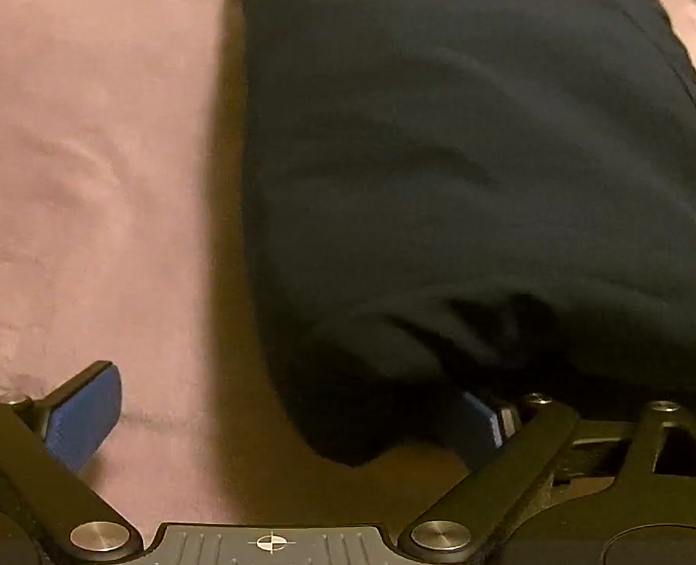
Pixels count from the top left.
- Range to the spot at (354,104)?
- approximately 16.3 centimetres
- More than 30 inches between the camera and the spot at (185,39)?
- nope
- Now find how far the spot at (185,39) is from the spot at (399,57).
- approximately 18.0 centimetres
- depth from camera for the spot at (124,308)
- approximately 19.4 centimetres
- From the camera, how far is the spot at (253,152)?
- approximately 17.9 centimetres
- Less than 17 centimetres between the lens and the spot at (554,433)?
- yep
